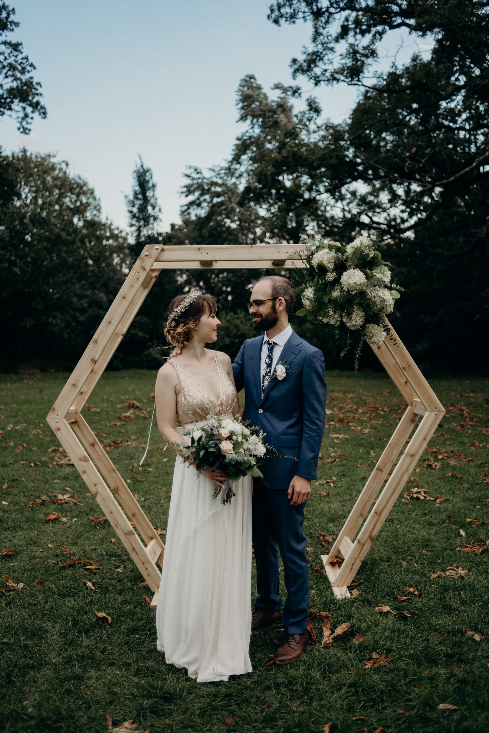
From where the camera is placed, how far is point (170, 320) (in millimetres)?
3350

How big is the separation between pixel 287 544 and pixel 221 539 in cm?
50

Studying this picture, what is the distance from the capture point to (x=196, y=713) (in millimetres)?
2672

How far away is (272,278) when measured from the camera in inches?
131

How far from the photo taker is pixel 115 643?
334 centimetres

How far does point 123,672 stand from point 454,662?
7.19ft

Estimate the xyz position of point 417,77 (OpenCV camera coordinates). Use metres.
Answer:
(4.80, -7.99, 12.84)

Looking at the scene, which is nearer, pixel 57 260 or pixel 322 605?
pixel 322 605

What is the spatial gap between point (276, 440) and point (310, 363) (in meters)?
0.58

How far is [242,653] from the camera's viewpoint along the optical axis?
3.02 meters

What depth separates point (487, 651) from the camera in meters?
3.15

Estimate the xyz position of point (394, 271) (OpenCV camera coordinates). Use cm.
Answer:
(632, -403, 1959)

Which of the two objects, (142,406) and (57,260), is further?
(57,260)

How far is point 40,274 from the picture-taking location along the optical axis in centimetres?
2439

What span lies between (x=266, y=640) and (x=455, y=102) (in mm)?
15898

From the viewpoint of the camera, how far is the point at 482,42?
10.5 meters

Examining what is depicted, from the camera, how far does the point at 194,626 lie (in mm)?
2990

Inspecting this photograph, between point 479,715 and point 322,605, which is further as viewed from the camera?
point 322,605

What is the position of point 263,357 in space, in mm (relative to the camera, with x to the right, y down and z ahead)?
(137, -68, 3426)

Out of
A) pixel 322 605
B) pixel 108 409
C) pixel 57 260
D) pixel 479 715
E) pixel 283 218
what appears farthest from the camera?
pixel 57 260

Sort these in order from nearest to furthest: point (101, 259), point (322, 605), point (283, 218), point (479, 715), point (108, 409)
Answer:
point (479, 715) → point (322, 605) → point (108, 409) → point (283, 218) → point (101, 259)

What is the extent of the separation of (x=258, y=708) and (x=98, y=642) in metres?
1.30

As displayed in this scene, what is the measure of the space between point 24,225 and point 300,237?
14544mm
